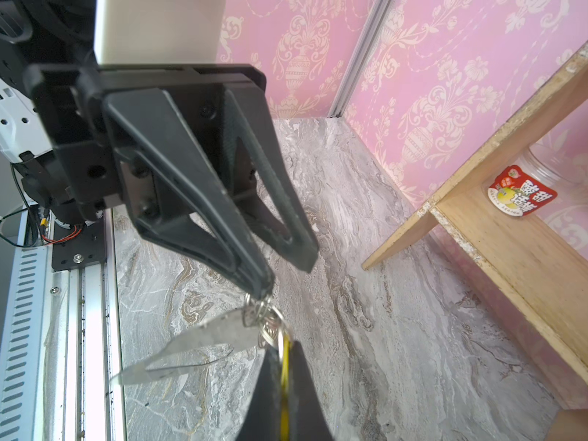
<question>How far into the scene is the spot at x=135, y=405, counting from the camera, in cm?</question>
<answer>32.0 cm</answer>
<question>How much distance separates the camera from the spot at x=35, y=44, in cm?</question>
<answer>14.4 cm</answer>
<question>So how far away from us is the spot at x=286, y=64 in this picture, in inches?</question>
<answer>28.3 in</answer>
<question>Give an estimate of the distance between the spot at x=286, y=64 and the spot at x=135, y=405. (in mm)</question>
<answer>789 mm</answer>
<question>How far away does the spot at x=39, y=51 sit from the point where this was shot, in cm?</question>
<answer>14.6 cm</answer>
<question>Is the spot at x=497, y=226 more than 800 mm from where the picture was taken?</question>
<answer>no</answer>
